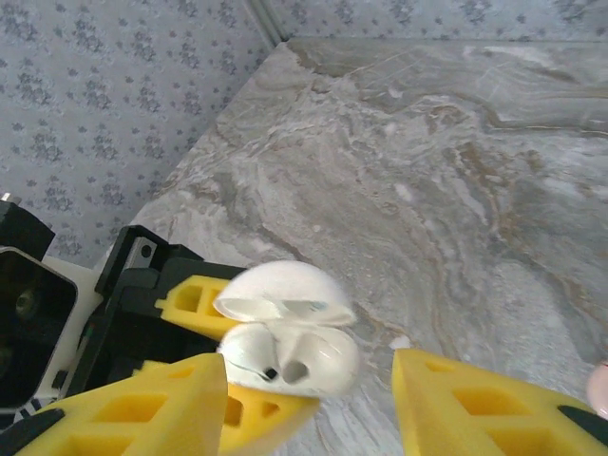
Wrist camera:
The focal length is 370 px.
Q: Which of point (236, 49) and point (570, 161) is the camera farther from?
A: point (236, 49)
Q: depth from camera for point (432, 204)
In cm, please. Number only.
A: 41.1
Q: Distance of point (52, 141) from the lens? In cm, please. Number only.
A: 57.7
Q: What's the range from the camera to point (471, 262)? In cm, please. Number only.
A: 36.0
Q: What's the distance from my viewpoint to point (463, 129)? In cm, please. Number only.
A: 44.5
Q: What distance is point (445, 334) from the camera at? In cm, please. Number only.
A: 33.7
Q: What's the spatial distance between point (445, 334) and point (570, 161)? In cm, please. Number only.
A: 21.6
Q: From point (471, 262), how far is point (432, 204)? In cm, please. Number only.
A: 8.1
